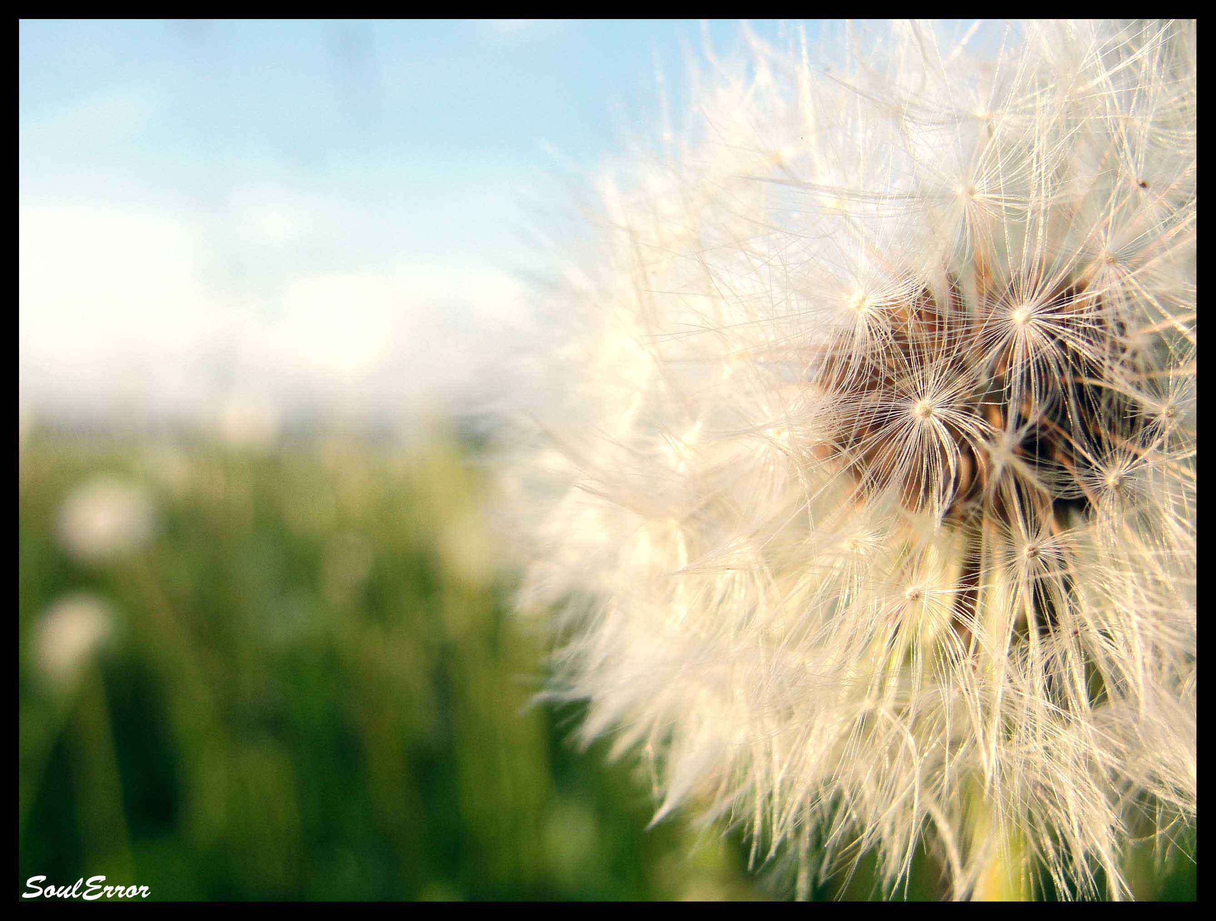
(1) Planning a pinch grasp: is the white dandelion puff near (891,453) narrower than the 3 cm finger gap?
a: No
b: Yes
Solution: a
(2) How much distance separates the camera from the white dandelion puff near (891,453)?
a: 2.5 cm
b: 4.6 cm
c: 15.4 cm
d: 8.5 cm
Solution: b
